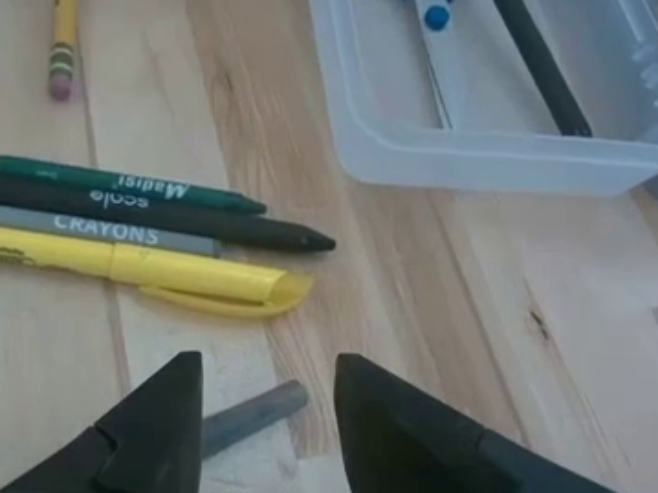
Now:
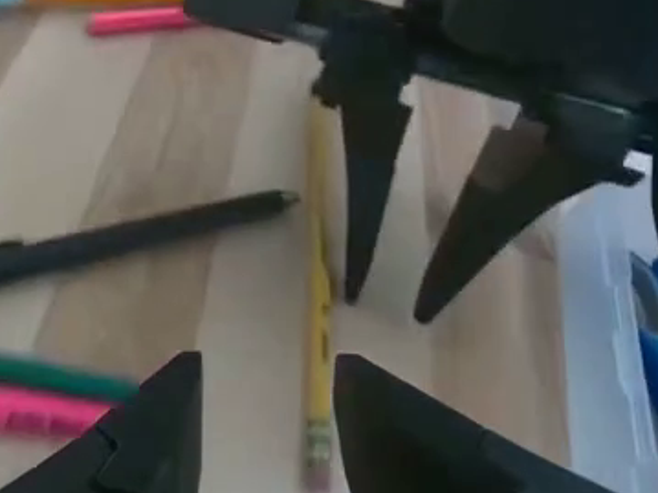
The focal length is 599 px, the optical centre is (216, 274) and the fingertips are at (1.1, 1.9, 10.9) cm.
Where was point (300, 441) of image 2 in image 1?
[44, 63]
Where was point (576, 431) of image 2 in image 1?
[319, 24]
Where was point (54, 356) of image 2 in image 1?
out of view
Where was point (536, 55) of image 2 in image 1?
out of view
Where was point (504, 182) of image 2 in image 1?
out of view
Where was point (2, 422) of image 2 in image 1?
out of view
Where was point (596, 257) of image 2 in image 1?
out of view
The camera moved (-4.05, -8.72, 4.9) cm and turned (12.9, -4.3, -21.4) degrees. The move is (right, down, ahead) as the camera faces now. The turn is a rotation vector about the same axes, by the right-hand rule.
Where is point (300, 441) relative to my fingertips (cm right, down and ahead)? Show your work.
Same point in image 1: (44, 63)
Lens distortion: small
With the camera's turn undone = (44, 63) rotated by (-12.9, 4.3, 21.4) degrees = (158, 169)
Parallax in y = 169 − 441 = -272 px
Pixels from centre = 169 − 274 = -105 px
Depth = (focal length × move down − pixels from centre × move ahead) ÷ parallax = (599 × (-8.72) − (-105) × 4.9) ÷ (-272) = (-5223.28 − (-514.5)) ÷ (-272) = -4708.78 ÷ (-272) = 17.3 cm
Right of the camera = (x − centre x) × depth ÷ focal length = (300 − 216) × 17.3 ÷ 599 = 2.4 cm
Down from the camera = (y − centre y) × depth ÷ focal length = (441 − 274) × 17.3 ÷ 599 = 4.8 cm
From the fingertips = (right, down, depth) − fingertips = (2.4, 4.8, 17.3) − (1.1, 1.9, 10.9) = (1.3, 2.9, 6.4) cm
Between the fingers? no
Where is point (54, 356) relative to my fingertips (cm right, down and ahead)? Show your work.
Same point in image 1: out of view, so can't triangulate
Depth ≈ 16.9 cm
Right of the camera = (x − centre x) × depth ÷ focal length = (54 − 216) × 16.9 ÷ 599 = -4.6 cm
Down from the camera = (y − centre y) × depth ÷ focal length = (356 − 274) × 16.9 ÷ 599 = 2.3 cm
From the fingertips = (right, down, depth) − fingertips = (-4.6, 2.3, 16.9) − (1.1, 1.9, 10.9) = (-5.7, 0.4, 6.0) cm
Between the fingers? no
